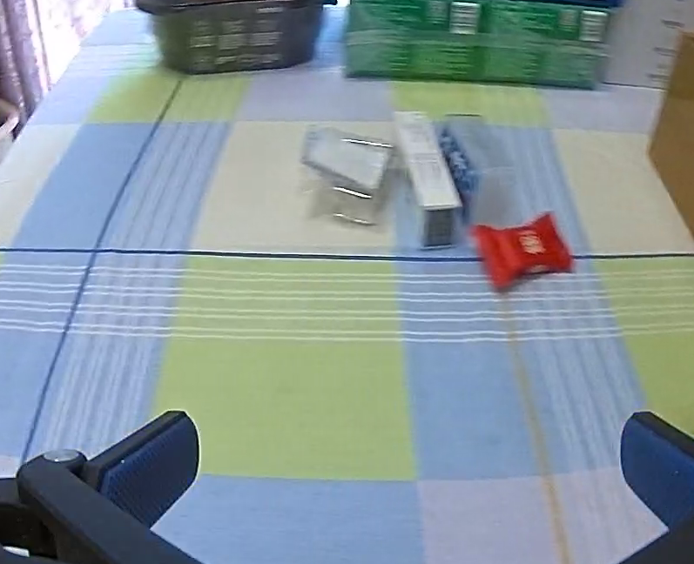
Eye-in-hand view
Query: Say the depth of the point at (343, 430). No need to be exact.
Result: roughly 14 in
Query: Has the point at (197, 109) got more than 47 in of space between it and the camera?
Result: nope
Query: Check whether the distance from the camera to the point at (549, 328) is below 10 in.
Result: nope
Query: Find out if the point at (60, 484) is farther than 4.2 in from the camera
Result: nope
